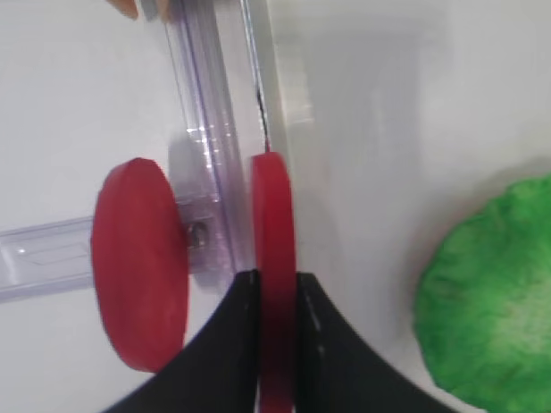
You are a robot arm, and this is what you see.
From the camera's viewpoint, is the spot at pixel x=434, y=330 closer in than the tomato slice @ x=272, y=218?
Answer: no
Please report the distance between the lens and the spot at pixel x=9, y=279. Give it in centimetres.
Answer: The camera is 22.0 centimetres from the spot at pixel x=9, y=279.
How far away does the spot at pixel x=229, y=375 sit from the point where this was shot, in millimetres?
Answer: It's roughly 72 millimetres from the lens.
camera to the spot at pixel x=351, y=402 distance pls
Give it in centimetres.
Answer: It's about 6.4 centimetres away.
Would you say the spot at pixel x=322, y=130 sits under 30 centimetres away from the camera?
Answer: yes
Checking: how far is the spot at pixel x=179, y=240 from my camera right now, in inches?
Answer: It's roughly 7.9 inches from the lens.
